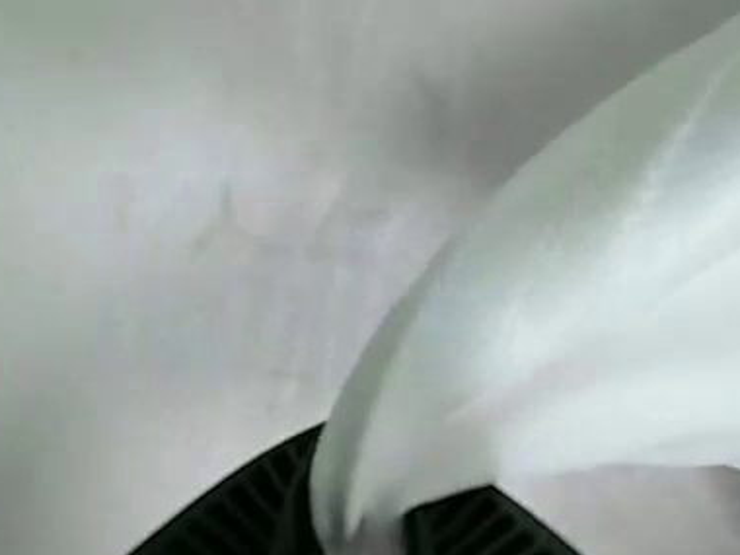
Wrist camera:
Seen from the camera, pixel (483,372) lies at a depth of 137 millimetres.
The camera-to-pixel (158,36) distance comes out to 199 millimetres.
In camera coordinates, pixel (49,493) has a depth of 227 millimetres.
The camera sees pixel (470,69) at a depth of 197 millimetres.
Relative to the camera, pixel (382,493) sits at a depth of 124 millimetres.
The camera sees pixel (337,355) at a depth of 214 millimetres.
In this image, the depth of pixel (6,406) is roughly 222 millimetres.
